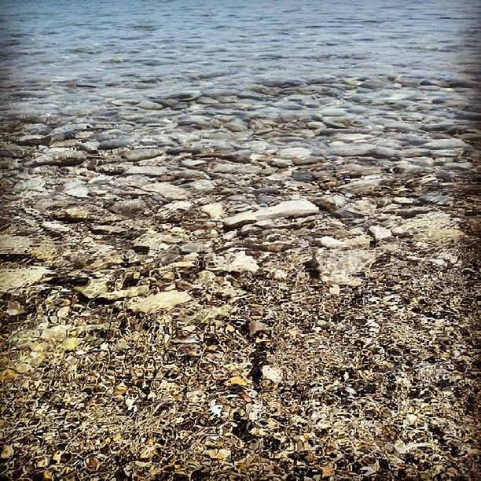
<question>How big is the stone at pixel column 273, row 213 along its longest side? Use centimetres.</question>
<answer>End to end, the stone at pixel column 273, row 213 spans about 38 cm.</answer>
<question>How far away does the stone at pixel column 273, row 213 sit from the point where this was shot? Use centimetres.</question>
<answer>The camera sees the stone at pixel column 273, row 213 at a depth of 372 cm.</answer>
